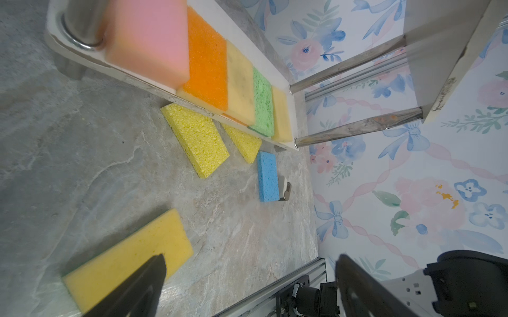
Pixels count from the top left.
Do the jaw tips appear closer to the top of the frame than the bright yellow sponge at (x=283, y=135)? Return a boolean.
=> False
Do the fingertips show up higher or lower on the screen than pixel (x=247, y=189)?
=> Lower
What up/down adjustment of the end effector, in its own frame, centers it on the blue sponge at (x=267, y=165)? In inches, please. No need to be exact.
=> Down: 5 in
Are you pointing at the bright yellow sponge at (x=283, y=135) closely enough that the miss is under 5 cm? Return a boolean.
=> False
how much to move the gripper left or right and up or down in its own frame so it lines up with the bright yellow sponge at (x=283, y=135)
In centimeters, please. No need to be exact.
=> Right: 7 cm and down: 4 cm
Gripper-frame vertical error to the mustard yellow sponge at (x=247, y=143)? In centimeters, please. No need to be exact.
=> Down: 6 cm
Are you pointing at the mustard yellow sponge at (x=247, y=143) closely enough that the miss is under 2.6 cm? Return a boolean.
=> False
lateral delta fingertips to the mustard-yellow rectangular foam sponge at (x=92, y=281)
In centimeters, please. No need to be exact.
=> Left: 15 cm
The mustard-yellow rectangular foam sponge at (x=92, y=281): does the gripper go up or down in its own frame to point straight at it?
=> Down
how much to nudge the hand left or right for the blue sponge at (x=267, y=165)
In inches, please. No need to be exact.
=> Right: 2 in
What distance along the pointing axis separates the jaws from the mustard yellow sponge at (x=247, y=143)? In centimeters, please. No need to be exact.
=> 32 cm
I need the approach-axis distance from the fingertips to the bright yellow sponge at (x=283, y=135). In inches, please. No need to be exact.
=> 13 in
